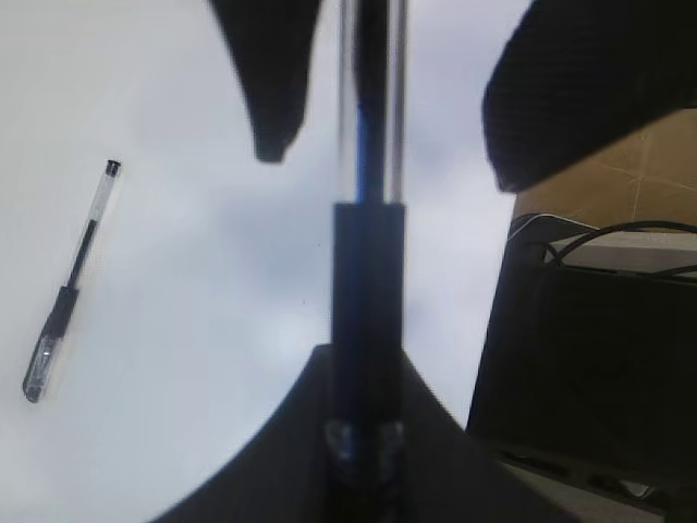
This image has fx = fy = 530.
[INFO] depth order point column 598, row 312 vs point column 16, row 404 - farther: Point column 598, row 312
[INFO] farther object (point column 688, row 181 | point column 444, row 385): Point column 688, row 181
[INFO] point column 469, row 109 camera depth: 34.7 cm
